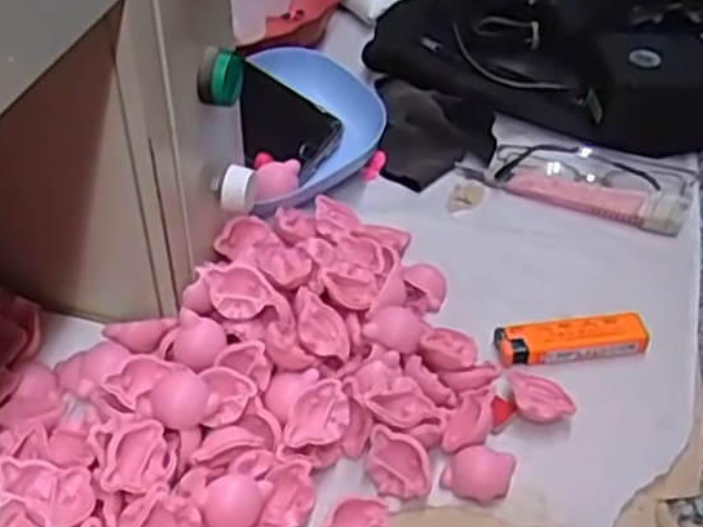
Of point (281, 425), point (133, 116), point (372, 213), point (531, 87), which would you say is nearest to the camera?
point (133, 116)

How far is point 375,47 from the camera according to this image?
0.677 metres

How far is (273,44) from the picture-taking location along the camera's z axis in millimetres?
661

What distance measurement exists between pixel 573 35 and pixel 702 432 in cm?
33.4

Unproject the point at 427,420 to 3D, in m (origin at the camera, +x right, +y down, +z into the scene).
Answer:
(0.037, 0.077, 0.444)

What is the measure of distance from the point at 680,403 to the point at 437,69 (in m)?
0.311

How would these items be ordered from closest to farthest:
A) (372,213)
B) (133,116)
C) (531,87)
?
(133,116), (372,213), (531,87)

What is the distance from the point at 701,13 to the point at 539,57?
12.2 cm

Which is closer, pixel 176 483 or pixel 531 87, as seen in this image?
pixel 176 483

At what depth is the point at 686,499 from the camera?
1.429 feet

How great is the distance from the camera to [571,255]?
553 millimetres

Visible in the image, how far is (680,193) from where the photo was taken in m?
0.586

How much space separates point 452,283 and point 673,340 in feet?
0.413

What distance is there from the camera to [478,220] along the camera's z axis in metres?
0.585

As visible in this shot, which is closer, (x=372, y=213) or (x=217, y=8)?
(x=217, y=8)

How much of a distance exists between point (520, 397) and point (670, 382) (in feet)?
0.286

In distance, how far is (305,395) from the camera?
44.1cm

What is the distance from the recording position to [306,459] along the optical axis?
42.7cm

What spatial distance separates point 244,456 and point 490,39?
43.6 centimetres

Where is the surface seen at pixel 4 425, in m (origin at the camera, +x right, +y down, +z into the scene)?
(-0.166, 0.077, 0.422)

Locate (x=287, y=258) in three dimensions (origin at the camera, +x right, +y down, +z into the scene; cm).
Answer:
(-3.6, -0.3, 50.6)

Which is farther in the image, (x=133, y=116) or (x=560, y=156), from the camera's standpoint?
(x=560, y=156)

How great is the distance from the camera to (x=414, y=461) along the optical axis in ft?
1.417
